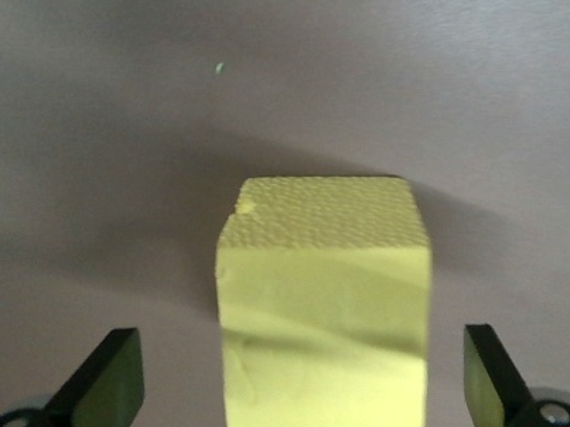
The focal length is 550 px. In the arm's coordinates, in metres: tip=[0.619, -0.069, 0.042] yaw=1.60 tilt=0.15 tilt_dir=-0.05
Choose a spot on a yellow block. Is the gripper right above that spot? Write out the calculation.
Yellow block: pixel (323, 255)
Where the gripper would land: (304, 332)
Error right in the image ≈ 0.006 m
Error up in the image ≈ 0.031 m
Image right, in the arm's axes = (cos(yaw), sin(yaw)) = (cos(1.60), sin(1.60)) = (-0.029, 1.000)
Image up, in the arm's axes = (-sin(yaw), cos(yaw)) = (-1.000, -0.029)
Move = error right × image right + error up × image up = 0.006 × (-0.029, 1.000) + 0.031 × (-1.000, -0.029) = (-0.031, 0.005) m
Goal = tip + move = (0.619, -0.069) + (-0.031, 0.005) = (0.588, -0.064) m
Length of the move = √((-0.031)² + 0.005²) = 0.031 m
Lined up (within 0.02 m)? 0.031 ≥ 0.02, so no
